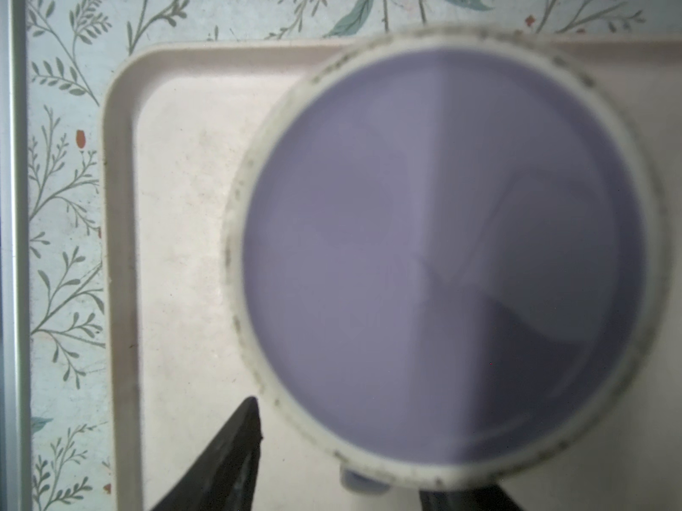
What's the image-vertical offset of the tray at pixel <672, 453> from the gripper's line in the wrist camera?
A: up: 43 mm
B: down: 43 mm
B
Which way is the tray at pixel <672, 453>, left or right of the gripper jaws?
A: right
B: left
A
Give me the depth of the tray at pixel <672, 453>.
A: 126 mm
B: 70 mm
A
